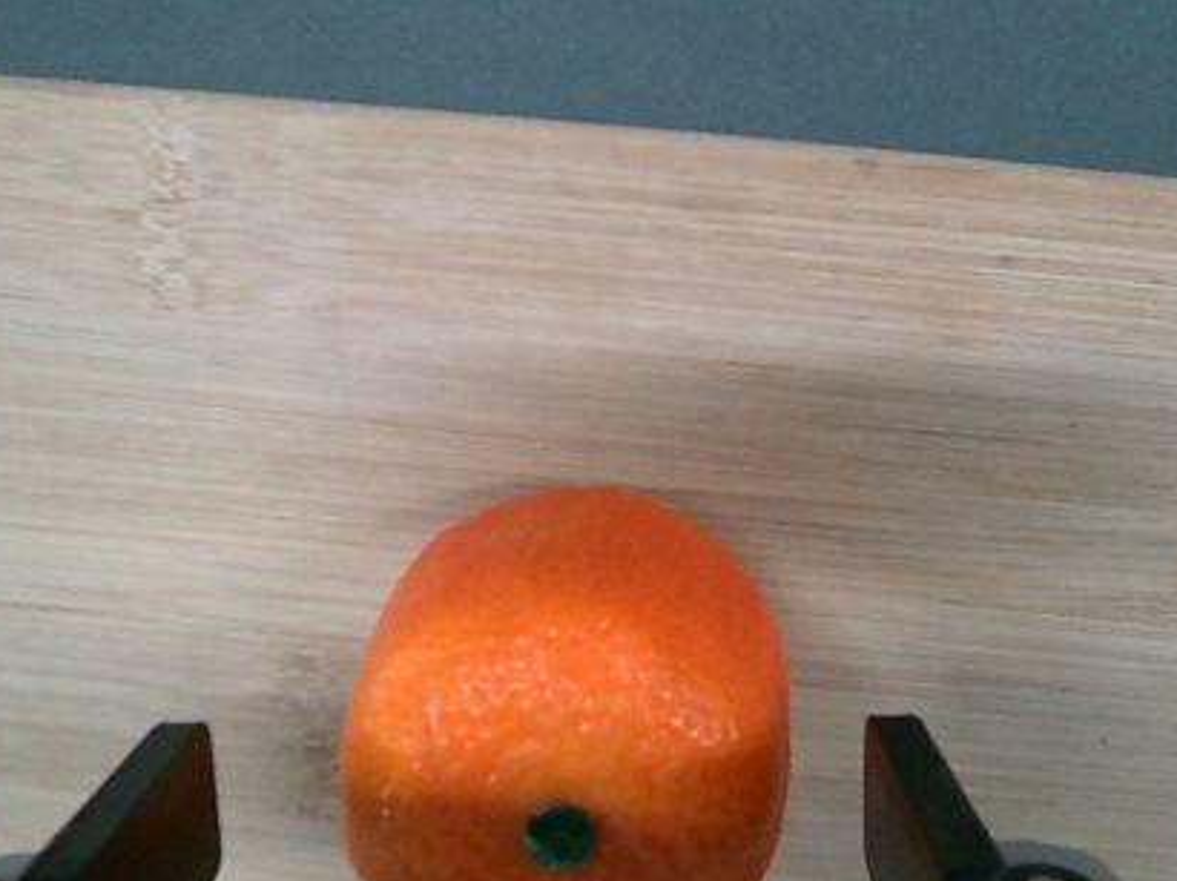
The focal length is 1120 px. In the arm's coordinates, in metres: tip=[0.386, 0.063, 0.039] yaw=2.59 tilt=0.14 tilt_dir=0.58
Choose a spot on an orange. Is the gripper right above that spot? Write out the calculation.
Orange: pixel (569, 741)
Going straight down, the gripper lands at: (544, 791)
Error right in the picture ≈ 0.006 m
Error up in the picture ≈ 0.020 m
Picture right, in the arm's axes = (cos(yaw), sin(yaw)) = (cos(2.59), sin(2.59)) = (-0.852, 0.524)
Picture up, in the arm's axes = (-sin(yaw), cos(yaw)) = (-0.524, -0.852)
Move = error right × picture right + error up × picture up = 0.006 × (-0.852, 0.524) + 0.020 × (-0.524, -0.852) = (-0.016, -0.014) m
New position = tip + move = (0.386, 0.063) + (-0.016, -0.014) = (0.370, 0.049) m
Length of the move = √((-0.016)² + (-0.014)²) = 0.021 m
Lined up (within 0.02 m)? 0.021 ≥ 0.02, so no
